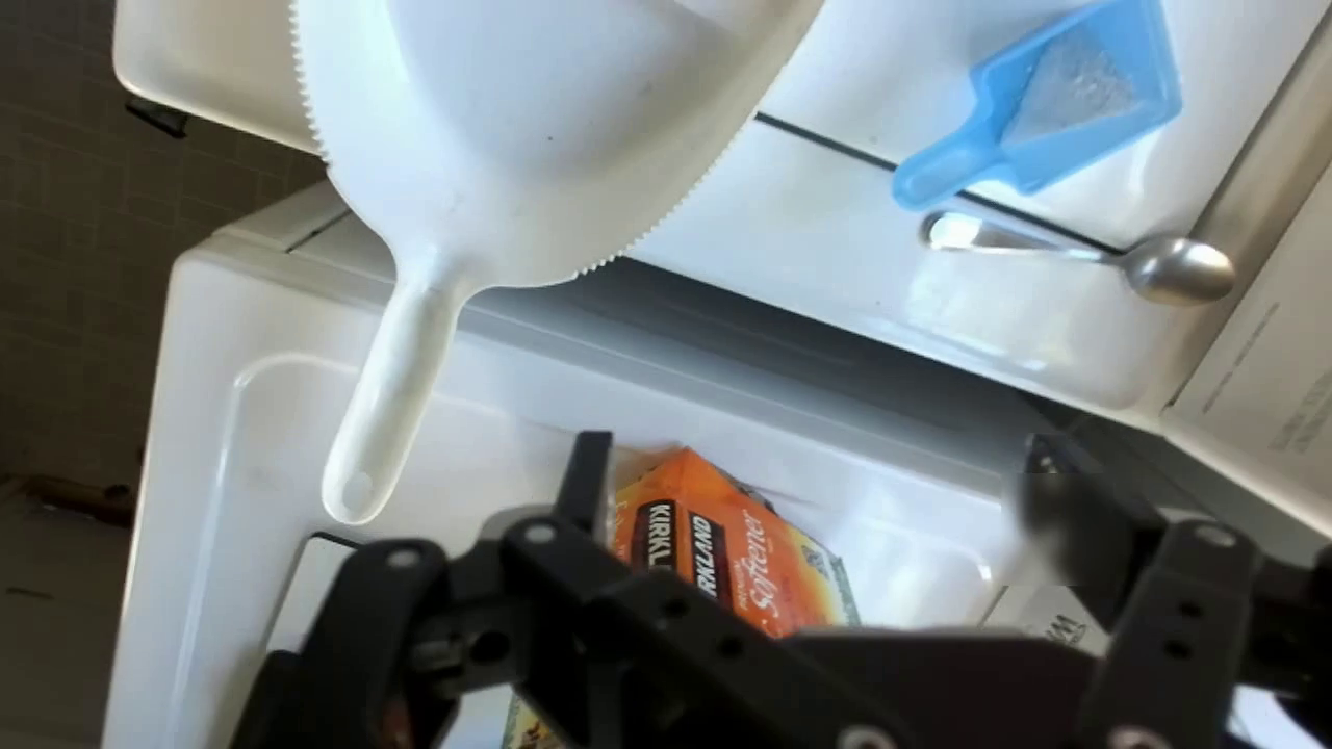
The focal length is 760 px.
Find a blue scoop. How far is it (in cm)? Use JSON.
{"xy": [1079, 86], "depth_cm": 33.8}
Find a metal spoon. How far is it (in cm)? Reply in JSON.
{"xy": [1177, 268], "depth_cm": 39.3}
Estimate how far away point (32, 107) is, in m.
1.174
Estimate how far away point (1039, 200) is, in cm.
38.8
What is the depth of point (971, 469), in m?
0.488
